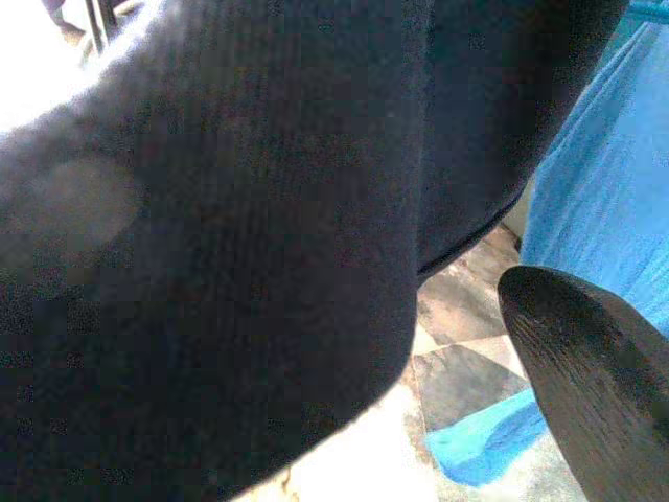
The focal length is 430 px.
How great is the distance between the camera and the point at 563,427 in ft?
0.242

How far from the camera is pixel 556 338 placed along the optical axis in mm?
76

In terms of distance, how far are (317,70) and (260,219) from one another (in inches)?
0.88

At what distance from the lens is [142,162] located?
2.14 inches

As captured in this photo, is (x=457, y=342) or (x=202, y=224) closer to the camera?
(x=202, y=224)

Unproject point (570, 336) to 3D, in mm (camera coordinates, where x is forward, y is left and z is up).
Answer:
(73, -40, -15)

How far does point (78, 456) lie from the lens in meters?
0.051

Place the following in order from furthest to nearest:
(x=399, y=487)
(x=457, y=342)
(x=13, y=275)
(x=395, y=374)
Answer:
(x=457, y=342)
(x=399, y=487)
(x=395, y=374)
(x=13, y=275)

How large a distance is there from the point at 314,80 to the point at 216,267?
0.097 feet

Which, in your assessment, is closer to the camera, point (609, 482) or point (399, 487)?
point (609, 482)

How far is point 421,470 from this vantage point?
689 mm

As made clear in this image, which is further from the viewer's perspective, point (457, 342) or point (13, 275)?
point (457, 342)

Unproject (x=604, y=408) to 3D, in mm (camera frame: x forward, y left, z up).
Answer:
(65, -41, -25)

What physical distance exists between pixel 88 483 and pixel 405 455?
735mm

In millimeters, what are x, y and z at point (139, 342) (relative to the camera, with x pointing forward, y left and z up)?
(57, 26, -13)

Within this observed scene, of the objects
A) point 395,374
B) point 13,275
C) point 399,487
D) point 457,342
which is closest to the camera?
point 13,275

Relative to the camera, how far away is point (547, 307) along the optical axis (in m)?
0.079

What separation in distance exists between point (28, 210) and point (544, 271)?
85 mm

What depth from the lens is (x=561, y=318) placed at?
2.97 inches

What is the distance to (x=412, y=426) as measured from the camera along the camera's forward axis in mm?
733

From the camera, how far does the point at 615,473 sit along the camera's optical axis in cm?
6.2
